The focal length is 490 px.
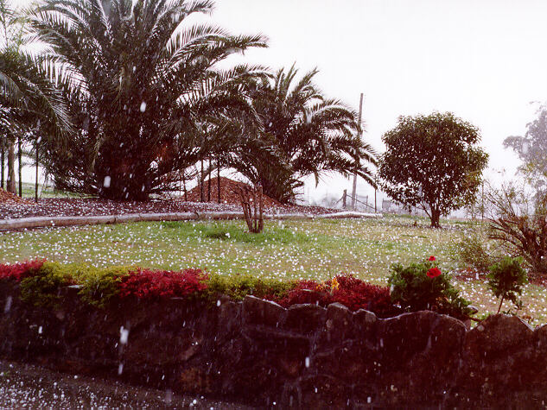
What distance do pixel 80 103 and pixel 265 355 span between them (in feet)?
29.4

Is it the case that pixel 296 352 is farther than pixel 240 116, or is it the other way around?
pixel 240 116

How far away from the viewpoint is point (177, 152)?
11.0 m

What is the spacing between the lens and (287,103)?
45.5 ft

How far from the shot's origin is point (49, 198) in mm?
11957

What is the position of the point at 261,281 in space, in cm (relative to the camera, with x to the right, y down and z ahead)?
(-9, 56, 353)

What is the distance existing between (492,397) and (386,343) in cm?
66

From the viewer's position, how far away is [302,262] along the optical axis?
20.1 feet

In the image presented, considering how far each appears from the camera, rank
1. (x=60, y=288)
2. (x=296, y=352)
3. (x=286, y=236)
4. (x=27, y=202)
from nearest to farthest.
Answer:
(x=296, y=352) → (x=60, y=288) → (x=286, y=236) → (x=27, y=202)

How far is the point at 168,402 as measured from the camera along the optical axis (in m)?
3.13

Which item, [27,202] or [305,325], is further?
[27,202]

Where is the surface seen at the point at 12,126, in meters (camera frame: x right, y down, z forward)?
(-5.11, -1.54, 9.41)

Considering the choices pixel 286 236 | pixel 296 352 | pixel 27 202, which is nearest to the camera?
pixel 296 352

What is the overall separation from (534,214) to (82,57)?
8.69 meters

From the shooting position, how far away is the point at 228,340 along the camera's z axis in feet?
10.6

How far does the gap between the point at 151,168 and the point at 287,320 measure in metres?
8.88

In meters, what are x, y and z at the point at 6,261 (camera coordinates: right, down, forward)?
(-2.87, 0.60, 5.18)

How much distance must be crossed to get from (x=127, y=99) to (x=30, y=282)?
7048 millimetres

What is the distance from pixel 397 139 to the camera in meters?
13.5

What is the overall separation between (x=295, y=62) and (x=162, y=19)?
15.7 ft

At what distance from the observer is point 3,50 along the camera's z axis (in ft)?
28.9

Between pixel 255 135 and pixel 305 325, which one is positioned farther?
pixel 255 135

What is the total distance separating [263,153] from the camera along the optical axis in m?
10.4
